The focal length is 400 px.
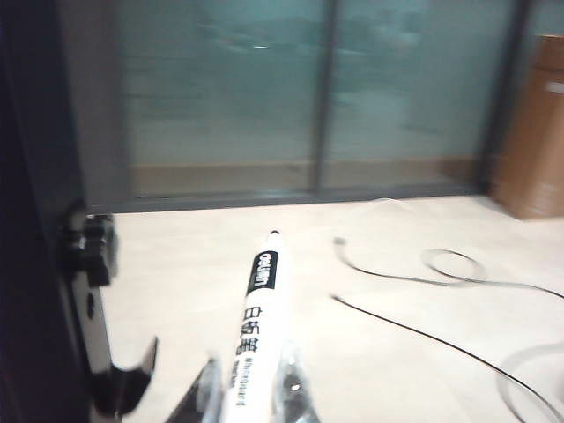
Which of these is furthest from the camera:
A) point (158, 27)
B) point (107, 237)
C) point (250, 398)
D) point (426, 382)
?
point (158, 27)

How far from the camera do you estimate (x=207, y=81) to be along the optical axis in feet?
6.670

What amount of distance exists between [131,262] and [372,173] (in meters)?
1.521

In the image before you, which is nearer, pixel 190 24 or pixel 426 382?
pixel 426 382

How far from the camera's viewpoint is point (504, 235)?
7.428ft

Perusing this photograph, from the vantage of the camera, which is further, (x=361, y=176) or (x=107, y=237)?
(x=361, y=176)

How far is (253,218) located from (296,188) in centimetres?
36.0

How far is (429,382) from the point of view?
123.3 cm

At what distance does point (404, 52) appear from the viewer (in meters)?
2.240

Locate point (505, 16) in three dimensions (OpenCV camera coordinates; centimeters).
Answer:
(124.3, -110.5, 228.5)

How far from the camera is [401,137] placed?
97.47 inches

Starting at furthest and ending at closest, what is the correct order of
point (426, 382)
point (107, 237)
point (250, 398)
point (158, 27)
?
point (158, 27), point (426, 382), point (107, 237), point (250, 398)

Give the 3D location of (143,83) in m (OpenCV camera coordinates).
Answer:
(-0.700, -0.618, 1.958)

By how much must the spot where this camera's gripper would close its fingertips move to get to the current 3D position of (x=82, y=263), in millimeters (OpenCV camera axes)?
(-49, -22, 19)

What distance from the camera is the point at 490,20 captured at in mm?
2274

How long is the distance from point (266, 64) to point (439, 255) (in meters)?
1.305

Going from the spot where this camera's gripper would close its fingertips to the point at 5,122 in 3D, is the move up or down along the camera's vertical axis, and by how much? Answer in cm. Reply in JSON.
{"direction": "up", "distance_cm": 5.6}

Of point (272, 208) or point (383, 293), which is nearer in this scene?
point (383, 293)

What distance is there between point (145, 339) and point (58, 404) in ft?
4.322

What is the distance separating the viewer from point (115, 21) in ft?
5.966

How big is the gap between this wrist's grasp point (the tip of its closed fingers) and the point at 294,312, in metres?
1.449

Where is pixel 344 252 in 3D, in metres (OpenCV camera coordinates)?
(0.279, 0.206, 1.955)

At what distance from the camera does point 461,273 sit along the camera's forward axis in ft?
6.083

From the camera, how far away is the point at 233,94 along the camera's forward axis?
2095 mm

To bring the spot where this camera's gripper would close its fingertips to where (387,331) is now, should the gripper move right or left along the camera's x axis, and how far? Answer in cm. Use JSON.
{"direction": "right", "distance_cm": 36.8}

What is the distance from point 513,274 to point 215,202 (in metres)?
1.561

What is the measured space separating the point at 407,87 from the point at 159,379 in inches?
78.36
